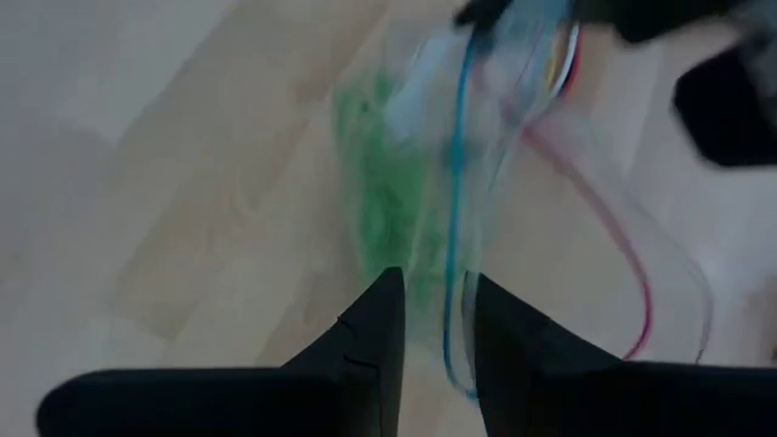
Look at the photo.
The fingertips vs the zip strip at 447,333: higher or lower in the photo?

higher

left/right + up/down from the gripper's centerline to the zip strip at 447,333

right 0.8 inches, down 3.4 inches

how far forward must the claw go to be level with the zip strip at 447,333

roughly 3.8 inches

